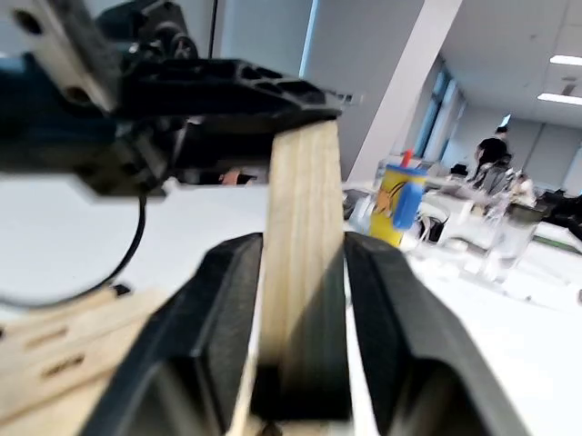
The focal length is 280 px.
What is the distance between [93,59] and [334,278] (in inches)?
4.38

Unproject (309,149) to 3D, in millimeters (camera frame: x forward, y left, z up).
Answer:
(117, -6, 35)

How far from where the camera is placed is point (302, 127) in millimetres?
121

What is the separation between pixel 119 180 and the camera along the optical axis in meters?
0.115

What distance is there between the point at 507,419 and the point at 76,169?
0.148 m

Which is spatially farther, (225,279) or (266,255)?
(266,255)

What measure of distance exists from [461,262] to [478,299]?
20.4cm

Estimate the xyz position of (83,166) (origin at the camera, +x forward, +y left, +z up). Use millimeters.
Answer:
(109, 84, 26)

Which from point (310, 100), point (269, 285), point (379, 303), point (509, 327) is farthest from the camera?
point (509, 327)

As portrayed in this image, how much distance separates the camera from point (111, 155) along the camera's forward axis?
0.105 meters

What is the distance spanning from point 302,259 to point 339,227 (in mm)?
19

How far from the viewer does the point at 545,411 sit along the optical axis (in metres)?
0.290

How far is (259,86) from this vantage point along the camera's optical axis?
0.117m

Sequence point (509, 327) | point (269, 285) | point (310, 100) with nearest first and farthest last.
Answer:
point (269, 285) → point (310, 100) → point (509, 327)

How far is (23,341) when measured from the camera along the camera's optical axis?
9.37 inches

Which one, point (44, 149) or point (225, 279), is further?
point (44, 149)

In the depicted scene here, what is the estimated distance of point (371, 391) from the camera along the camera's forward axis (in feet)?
0.221

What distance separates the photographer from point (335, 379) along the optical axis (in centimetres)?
7.7

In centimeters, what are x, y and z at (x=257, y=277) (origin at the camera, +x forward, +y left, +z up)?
(9.5, 1.3, -1.5)

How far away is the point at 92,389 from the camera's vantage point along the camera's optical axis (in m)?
0.214

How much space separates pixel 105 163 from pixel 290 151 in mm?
73

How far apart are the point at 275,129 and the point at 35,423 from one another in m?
0.254

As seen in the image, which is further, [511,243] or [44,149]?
[511,243]
